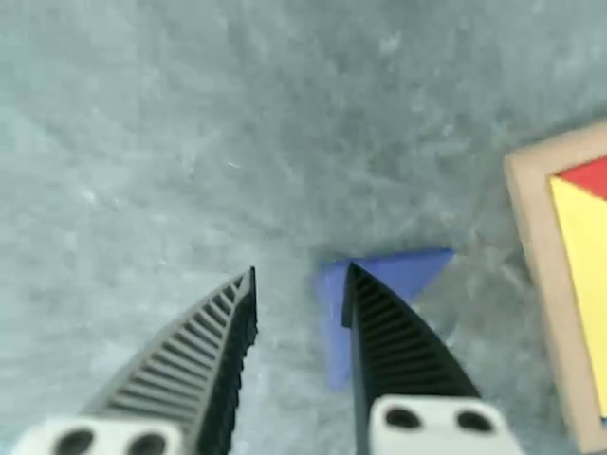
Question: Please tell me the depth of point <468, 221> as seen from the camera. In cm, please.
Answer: approximately 15.3 centimeters

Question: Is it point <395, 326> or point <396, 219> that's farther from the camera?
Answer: point <396, 219>

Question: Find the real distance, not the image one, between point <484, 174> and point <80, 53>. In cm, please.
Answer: approximately 14.5 centimeters

